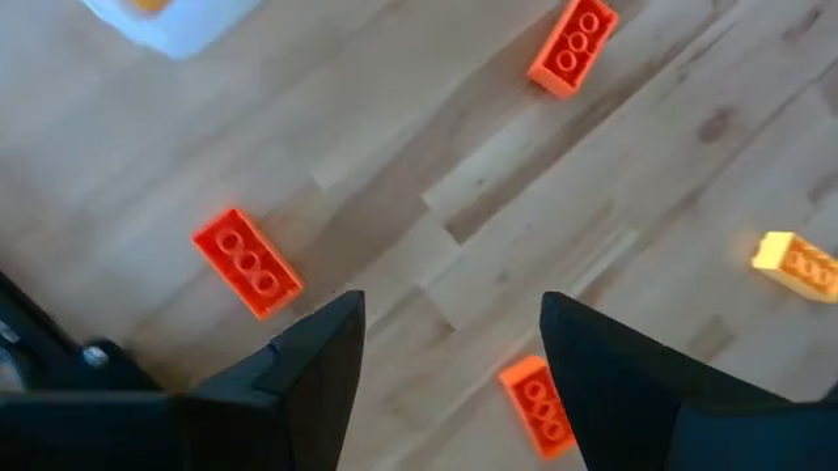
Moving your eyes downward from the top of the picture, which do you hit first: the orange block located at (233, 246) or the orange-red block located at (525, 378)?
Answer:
the orange block
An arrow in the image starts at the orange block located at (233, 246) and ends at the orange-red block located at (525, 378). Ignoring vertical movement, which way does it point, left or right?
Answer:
right
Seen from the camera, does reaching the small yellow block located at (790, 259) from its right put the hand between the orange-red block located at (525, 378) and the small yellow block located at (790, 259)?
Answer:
no
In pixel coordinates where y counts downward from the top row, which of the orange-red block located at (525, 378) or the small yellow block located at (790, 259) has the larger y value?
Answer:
the orange-red block
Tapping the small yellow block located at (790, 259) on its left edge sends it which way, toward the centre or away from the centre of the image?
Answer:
away from the centre
